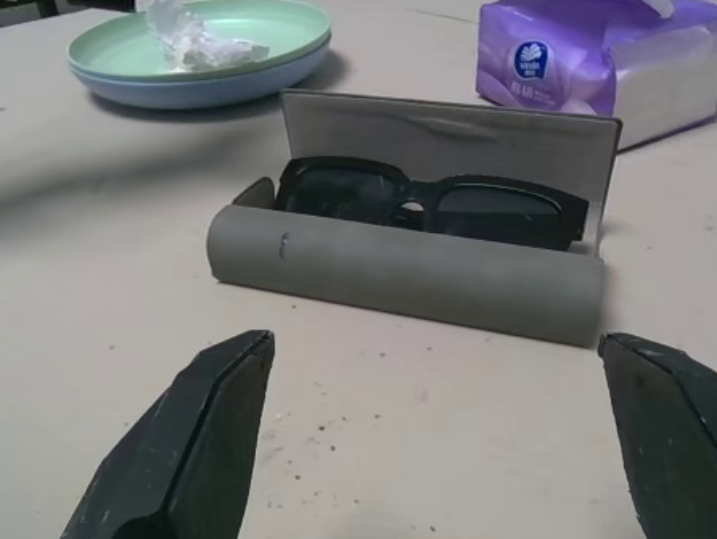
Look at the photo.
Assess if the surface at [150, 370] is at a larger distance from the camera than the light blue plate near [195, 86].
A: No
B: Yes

A

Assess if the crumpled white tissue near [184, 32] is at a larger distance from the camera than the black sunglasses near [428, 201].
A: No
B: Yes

B

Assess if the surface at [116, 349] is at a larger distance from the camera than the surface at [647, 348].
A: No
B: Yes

B

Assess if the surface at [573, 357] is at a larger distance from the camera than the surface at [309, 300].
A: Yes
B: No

B

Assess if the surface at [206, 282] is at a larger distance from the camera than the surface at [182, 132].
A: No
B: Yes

A

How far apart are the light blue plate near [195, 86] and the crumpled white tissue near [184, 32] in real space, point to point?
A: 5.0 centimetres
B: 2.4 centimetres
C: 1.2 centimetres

A

